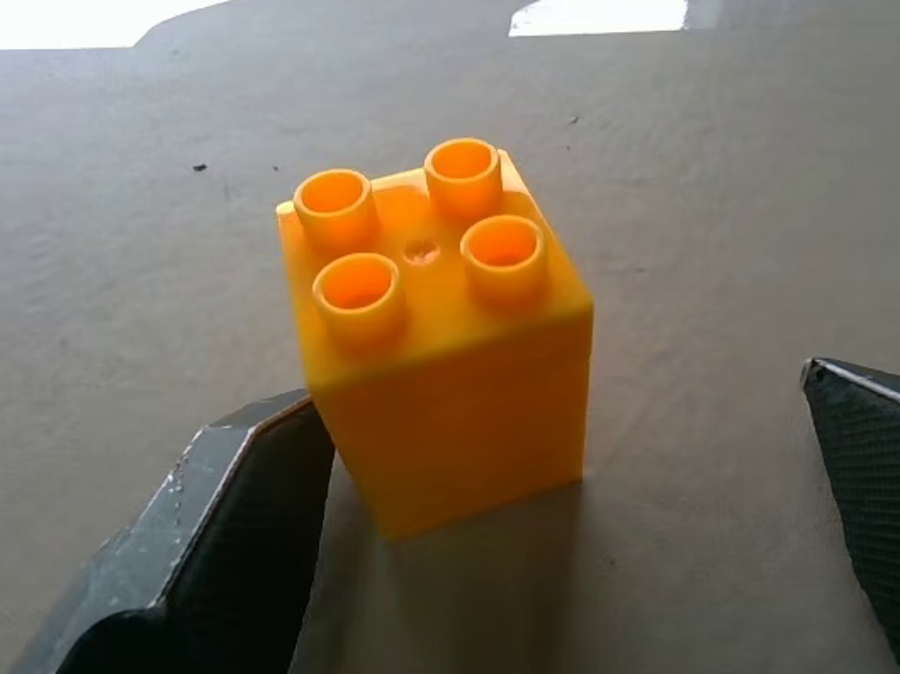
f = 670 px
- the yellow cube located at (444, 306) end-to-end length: 4.8 cm
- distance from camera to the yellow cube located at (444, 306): 7.5 cm
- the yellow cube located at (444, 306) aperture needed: 3.2 cm
